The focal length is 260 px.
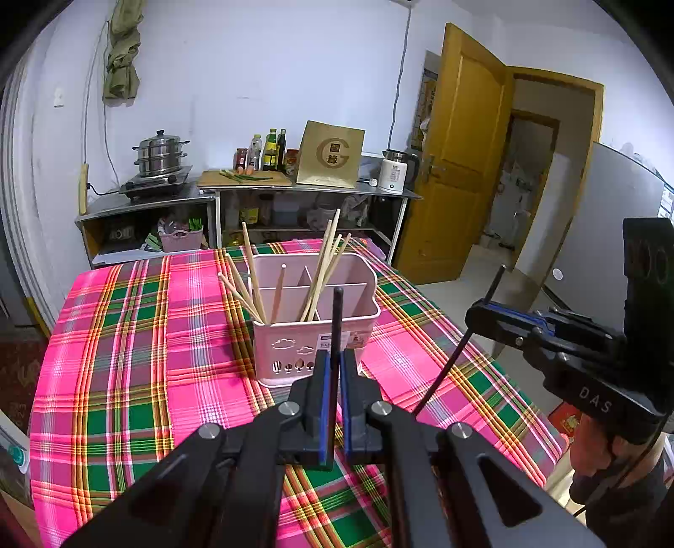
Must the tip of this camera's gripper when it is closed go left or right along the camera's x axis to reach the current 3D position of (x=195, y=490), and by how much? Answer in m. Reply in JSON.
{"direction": "left", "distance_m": 0.033}

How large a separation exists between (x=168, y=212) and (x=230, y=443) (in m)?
1.308

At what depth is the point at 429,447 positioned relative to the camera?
6.3cm

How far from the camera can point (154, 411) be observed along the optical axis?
0.240 meters

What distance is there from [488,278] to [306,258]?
2590 mm

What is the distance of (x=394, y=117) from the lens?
58.20 inches

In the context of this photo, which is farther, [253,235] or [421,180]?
[253,235]

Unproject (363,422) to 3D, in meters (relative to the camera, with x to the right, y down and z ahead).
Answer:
(0.010, 0.042, 0.074)

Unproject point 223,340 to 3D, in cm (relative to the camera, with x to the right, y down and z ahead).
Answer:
(-16.7, 7.7, 36.4)

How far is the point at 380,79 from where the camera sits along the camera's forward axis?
1277 millimetres

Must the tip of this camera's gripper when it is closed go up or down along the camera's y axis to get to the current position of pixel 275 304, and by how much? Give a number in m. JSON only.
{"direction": "up", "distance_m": 0.022}

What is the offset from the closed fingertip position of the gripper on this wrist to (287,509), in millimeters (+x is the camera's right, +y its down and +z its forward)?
(-46, 187, 58)

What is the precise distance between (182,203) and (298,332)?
0.983 metres

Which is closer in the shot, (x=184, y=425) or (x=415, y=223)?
(x=184, y=425)

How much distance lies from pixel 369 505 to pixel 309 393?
22.7 cm

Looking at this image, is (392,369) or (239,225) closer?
(392,369)

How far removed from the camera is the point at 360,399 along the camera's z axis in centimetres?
8.5

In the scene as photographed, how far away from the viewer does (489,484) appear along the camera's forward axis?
4.6cm

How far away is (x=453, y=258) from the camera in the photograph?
2.000 m

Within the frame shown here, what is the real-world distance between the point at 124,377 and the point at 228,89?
4.971ft

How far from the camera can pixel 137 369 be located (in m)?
0.279

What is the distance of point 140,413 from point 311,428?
0.304 metres

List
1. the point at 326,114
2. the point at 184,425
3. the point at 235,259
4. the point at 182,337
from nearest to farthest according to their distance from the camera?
the point at 184,425 → the point at 182,337 → the point at 235,259 → the point at 326,114

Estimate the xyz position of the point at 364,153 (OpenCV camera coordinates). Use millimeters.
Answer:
(184, -813, 1387)

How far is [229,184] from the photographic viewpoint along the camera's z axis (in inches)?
39.62

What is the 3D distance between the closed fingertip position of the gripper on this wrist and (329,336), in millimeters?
162

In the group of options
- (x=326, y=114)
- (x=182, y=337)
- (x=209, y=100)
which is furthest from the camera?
(x=326, y=114)
